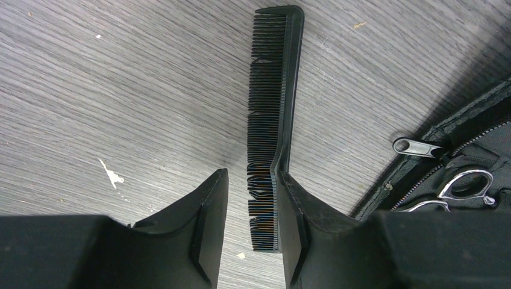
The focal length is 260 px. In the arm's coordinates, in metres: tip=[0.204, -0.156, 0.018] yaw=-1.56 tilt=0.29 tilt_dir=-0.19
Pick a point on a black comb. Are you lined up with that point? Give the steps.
Black comb: at (277, 20)
Spot straight below the gripper: (249, 169)
Error right in the picture ≈ 0.012 m
Error up in the picture ≈ 0.081 m
Picture right, in the arm's axes = (cos(yaw), sin(yaw)) = (cos(-1.56), sin(-1.56)) = (0.011, -1.000)
Picture up, in the arm's axes = (-sin(yaw), cos(yaw)) = (1.000, 0.011)
Move = error right × picture right + error up × picture up = 0.012 × (0.011, -1.000) + 0.081 × (1.000, 0.011) = (0.081, -0.011) m
New position = tip + move = (0.204, -0.156) + (0.081, -0.011) = (0.285, -0.167) m
Distance to move = √(0.081² + (-0.011)²) = 0.082 m
Lined up (within 0.02 m)? 0.082 ≥ 0.02, so no
